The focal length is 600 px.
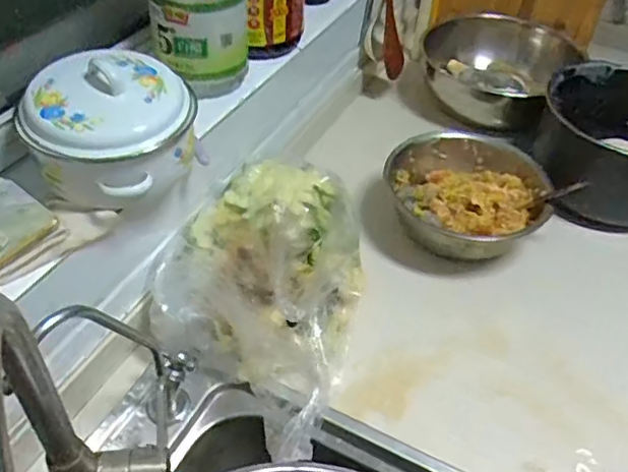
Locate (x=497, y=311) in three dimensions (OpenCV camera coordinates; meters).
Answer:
(0.228, 0.094, 0.745)

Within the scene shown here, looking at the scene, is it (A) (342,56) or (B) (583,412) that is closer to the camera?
(B) (583,412)

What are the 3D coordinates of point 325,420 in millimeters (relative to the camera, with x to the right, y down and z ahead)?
(12, 188, 611)

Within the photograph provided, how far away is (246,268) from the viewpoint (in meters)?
0.636

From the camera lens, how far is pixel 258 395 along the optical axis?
63.3 cm

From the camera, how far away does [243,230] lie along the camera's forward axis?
2.260 feet

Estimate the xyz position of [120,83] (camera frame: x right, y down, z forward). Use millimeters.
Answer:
(-177, -139, 549)

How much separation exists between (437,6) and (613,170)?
0.514 meters

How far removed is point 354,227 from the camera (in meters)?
0.746

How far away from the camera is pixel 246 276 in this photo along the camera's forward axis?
2.061 feet

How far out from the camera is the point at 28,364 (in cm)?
38.3

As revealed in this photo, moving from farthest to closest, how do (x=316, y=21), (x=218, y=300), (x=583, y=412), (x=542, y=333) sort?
(x=316, y=21) → (x=542, y=333) → (x=583, y=412) → (x=218, y=300)

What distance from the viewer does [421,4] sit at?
127.8cm

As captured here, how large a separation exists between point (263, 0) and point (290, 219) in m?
0.286

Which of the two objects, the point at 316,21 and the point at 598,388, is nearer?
the point at 598,388

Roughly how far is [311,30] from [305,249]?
0.513m

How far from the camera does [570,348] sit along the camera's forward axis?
28.26 inches

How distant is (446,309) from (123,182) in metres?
0.408

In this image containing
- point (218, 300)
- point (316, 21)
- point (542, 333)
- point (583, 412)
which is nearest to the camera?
point (218, 300)

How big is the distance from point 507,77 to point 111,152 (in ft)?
2.641

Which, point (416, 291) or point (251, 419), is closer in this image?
point (251, 419)

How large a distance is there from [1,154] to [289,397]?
376 mm

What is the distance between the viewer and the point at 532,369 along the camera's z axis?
689 mm
